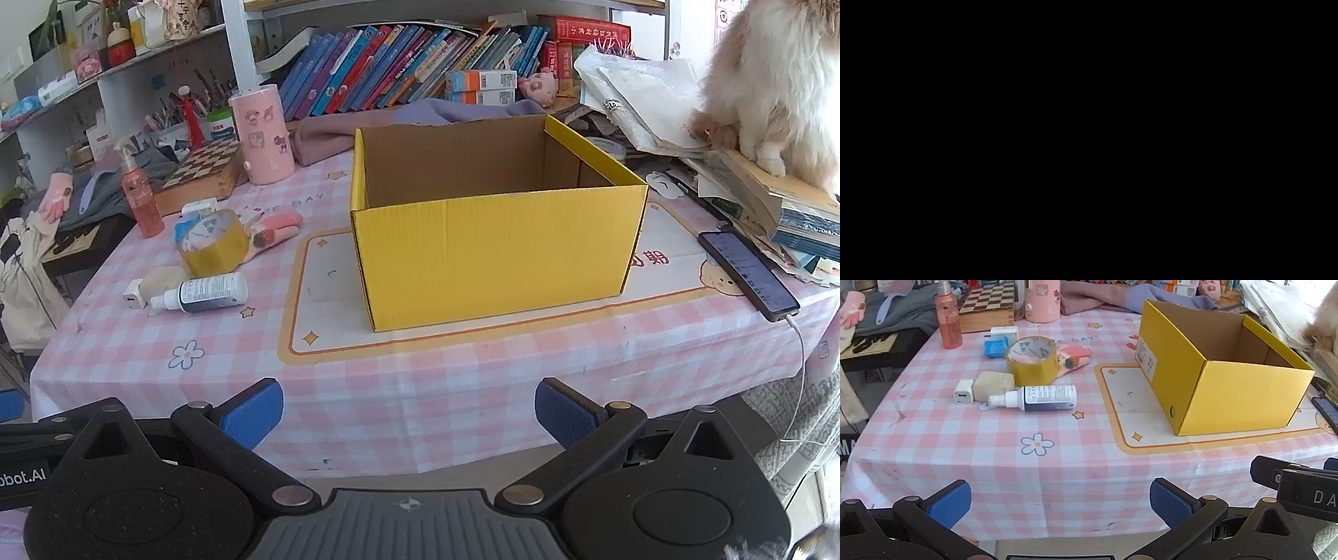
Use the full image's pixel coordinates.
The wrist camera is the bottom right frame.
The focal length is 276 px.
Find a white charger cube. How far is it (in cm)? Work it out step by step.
Location: (964, 391)
Opposite edges: (963, 379), (964, 404)
Size in pixels = √((964 − 963)² + (404 − 379)²) = 25 px
Actual size ≈ 3.5 cm
Depth = focal length × actual size / size in pixels = 276 × 3.5 / 25 = 38.6 cm
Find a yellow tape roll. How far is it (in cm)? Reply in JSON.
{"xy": [1033, 360], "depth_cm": 42.9}
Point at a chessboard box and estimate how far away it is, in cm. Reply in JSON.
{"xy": [987, 306], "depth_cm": 57.9}
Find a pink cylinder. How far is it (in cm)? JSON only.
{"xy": [1043, 285], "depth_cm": 56.0}
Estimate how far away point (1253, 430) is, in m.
0.351
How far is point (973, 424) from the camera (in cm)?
35.3
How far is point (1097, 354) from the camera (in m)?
0.505
